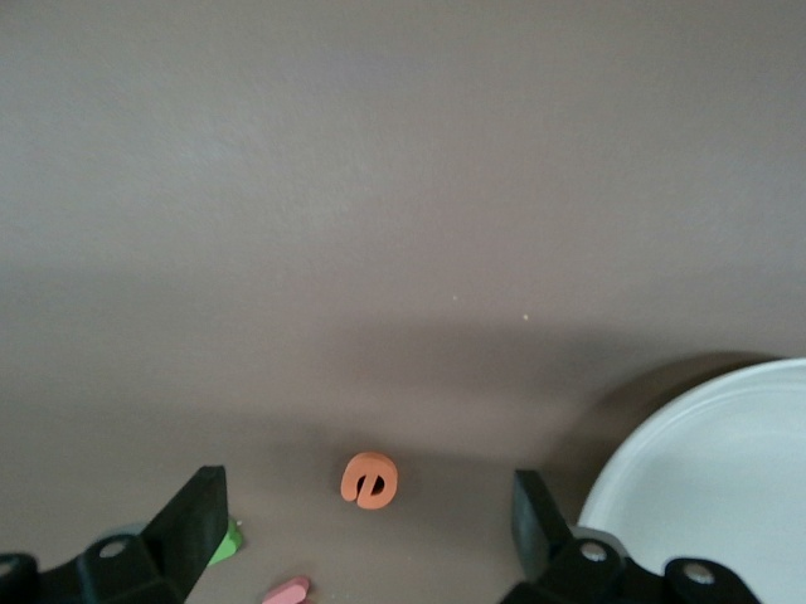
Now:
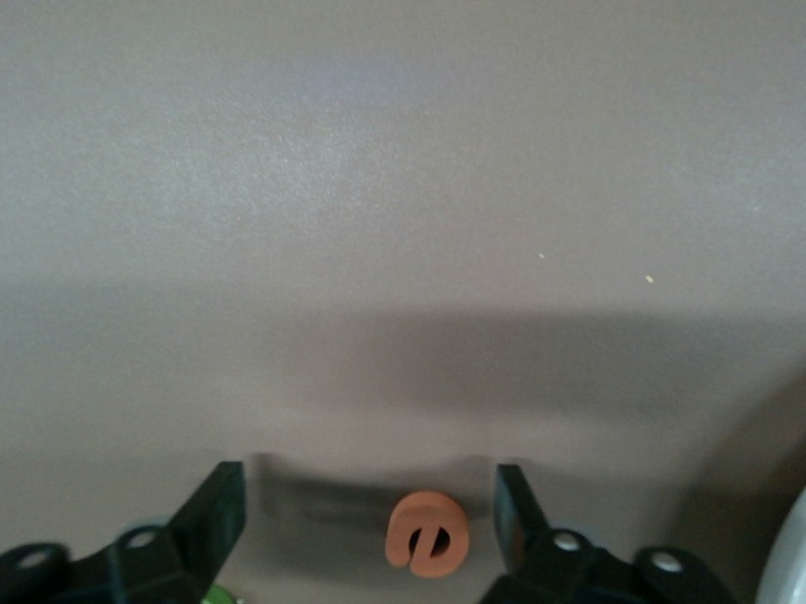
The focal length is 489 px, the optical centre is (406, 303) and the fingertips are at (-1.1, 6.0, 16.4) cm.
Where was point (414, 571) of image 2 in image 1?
[359, 504]
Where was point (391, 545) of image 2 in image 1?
[344, 486]
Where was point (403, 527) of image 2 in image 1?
[353, 474]
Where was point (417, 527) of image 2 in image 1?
[363, 475]
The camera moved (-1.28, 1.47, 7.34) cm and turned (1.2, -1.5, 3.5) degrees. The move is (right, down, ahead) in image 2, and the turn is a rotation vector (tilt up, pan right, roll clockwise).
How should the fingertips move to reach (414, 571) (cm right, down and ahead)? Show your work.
In image 1: (359, 504)
Lens distortion: small
With the camera's turn undone = (359, 504) rotated by (-1.2, 1.5, -3.5) degrees = (384, 518)
Parallax in y = 518 - 571 = -53 px
Pixels from centre = 518 - 303 = 215 px
Depth = (focal length × move down - pixels from centre × move ahead) / parallax = (489 × 1.47 - 215 × 7.34) / (-53) = (718.83 - 1578.1) / (-53) = -859.27 / (-53) = 16.2 cm
Right of the camera = (x - centre x) × depth / focal length = (414 - 406) × 16.2 / 489 = 0.3 cm
Down from the camera = (y - centre y) × depth / focal length = (571 - 303) × 16.2 / 489 = 8.9 cm
Offset = (right, down, depth) - fingertips = (0.3, 8.9, 16.2) - (-1.1, 6.0, 16.4) = (1.4, 2.9, -0.2) cm
Would the fingertips close on that exact spot? no
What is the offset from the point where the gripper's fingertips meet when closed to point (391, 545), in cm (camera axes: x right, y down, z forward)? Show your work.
In image 1: (344, 486)
Lens distortion: small
With the camera's turn undone = (344, 486) rotated by (-1.2, 1.5, -3.5) degrees = (368, 500)
Parallax in y = 500 - 545 = -45 px
Pixels from centre = 500 - 303 = 197 px
Depth = (focal length × move down - pixels from centre × move ahead) / parallax = (489 × 1.47 - 197 × 7.34) / (-45) = (718.83 - 1445.98) / (-45) = -727.15 / (-45) = 16.2 cm
Right of the camera = (x - centre x) × depth / focal length = (391 - 406) × 16.2 / 489 = -0.5 cm
Down from the camera = (y - centre y) × depth / focal length = (545 - 303) × 16.2 / 489 = 8.0 cm
Offset = (right, down, depth) - fingertips = (-0.5, 8.0, 16.2) - (-1.1, 6.0, 16.4) = (0.6, 2.0, -0.2) cm
Would the fingertips close on that exact spot? no
